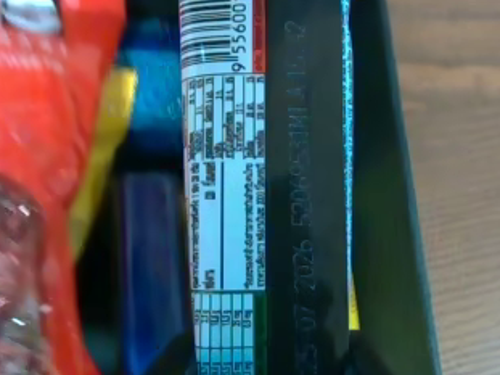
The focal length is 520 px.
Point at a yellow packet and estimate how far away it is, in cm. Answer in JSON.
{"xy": [121, 84], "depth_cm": 16.6}
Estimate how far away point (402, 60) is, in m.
0.259
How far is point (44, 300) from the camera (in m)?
0.116
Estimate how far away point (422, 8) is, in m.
0.268
